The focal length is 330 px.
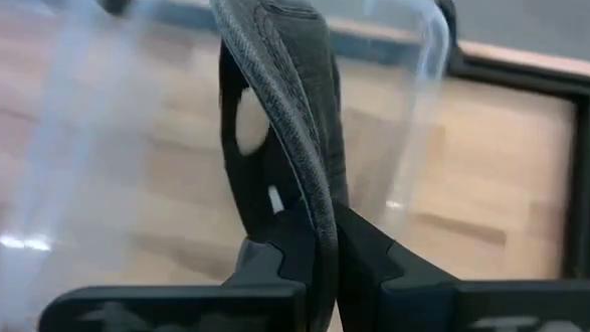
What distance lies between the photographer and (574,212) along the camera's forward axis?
0.307 meters

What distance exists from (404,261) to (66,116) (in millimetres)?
402

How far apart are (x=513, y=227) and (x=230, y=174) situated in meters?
0.277

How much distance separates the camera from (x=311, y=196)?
84mm

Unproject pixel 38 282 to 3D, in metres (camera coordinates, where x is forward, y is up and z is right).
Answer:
(0.323, -0.116, -0.255)

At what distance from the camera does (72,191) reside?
33.8cm

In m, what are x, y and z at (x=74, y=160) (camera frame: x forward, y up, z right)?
(0.344, 0.006, -0.233)

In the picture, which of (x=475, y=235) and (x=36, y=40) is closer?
(x=475, y=235)

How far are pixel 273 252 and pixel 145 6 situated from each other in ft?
1.316

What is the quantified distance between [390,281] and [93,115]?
383mm

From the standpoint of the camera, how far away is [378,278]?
62mm

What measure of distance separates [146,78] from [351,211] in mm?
336

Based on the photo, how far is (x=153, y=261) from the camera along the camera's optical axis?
32.1cm

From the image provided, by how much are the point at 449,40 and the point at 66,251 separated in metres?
0.450

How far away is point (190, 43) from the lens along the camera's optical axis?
362mm

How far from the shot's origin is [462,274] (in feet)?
1.000

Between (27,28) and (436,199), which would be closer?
(436,199)

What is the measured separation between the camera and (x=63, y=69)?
0.364m

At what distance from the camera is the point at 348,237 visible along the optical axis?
0.079 m

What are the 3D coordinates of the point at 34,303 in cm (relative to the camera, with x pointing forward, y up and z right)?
(32.0, -13.5, -25.6)
